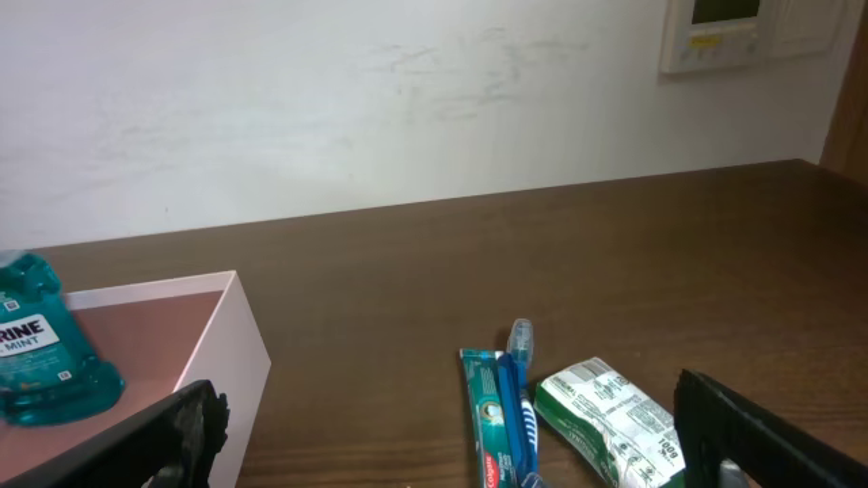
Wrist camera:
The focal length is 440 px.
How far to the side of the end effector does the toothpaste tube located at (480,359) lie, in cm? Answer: 3.6 centimeters to the right, roughly.
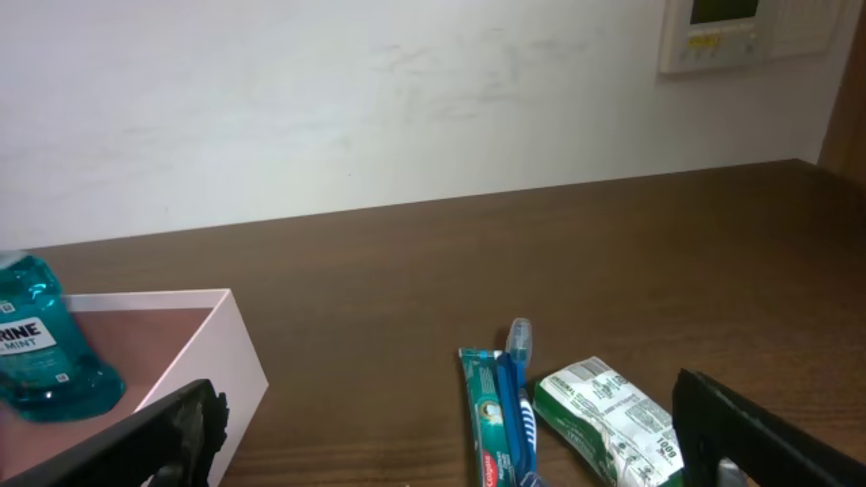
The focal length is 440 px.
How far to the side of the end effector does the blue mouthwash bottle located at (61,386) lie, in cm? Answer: 26.4 centimeters to the left, roughly.
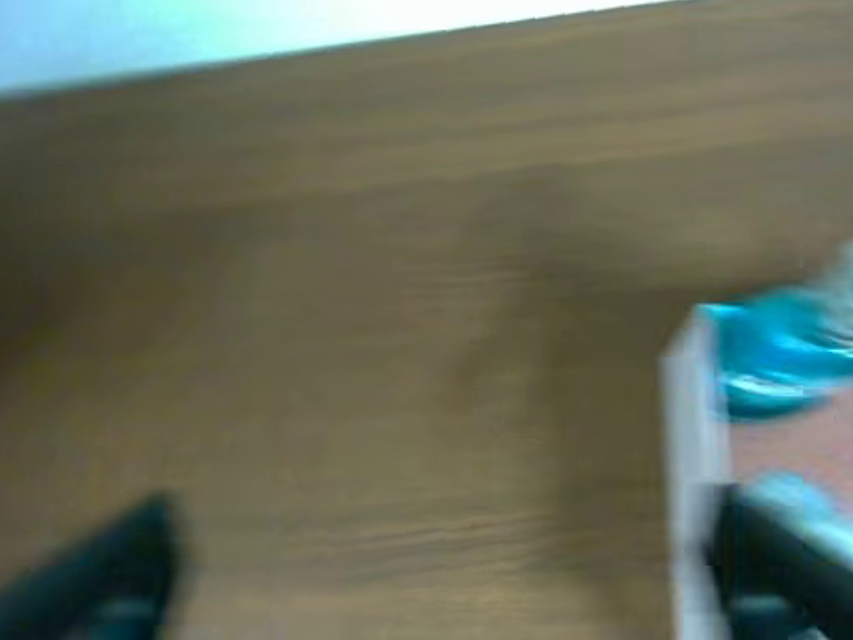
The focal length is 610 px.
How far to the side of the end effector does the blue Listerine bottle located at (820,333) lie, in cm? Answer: 14.2 centimeters to the right, roughly.
